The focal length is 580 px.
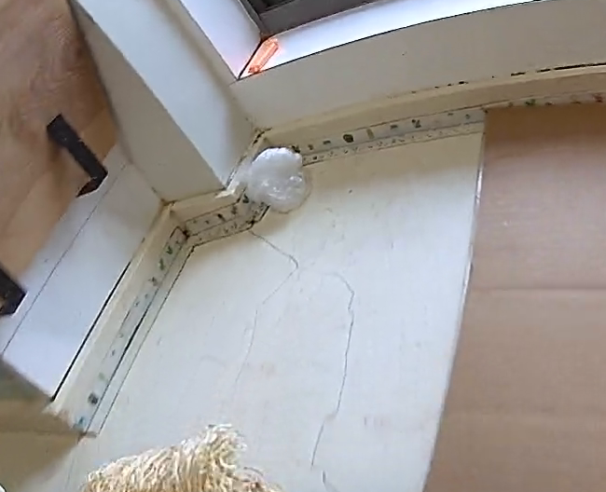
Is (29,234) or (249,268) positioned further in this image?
(249,268)

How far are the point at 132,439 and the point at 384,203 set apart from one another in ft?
1.017

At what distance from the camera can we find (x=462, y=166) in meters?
0.521

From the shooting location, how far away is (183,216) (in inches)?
25.19

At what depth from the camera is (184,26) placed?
587 mm

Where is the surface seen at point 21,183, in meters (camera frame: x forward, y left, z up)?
(0.435, 0.228, 0.063)

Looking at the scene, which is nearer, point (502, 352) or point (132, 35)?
point (502, 352)

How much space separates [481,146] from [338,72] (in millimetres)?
166

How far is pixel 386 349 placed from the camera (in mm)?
402

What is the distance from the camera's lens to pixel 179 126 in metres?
0.562

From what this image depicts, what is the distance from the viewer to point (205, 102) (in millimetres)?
600

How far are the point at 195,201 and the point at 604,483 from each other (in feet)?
1.617

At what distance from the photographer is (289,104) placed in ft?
2.084

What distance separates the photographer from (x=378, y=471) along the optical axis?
13.04 inches

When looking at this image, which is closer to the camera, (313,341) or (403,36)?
(313,341)

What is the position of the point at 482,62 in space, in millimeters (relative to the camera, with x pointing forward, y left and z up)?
(533, -179, 190)

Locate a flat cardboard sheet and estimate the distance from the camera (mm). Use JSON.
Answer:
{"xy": [558, 412], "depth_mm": 300}

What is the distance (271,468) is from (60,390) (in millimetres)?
237
